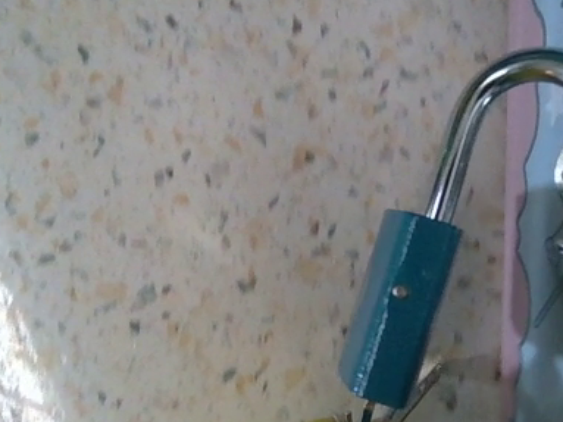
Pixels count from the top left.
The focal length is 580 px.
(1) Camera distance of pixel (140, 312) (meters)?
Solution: 0.106 meters, roughly.
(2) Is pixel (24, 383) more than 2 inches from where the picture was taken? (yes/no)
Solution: Yes.
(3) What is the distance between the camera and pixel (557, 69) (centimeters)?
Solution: About 6.6 centimeters.
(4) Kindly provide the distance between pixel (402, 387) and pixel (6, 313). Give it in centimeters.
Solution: About 7.2 centimeters, straight-line.
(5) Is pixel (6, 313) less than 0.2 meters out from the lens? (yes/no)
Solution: Yes.
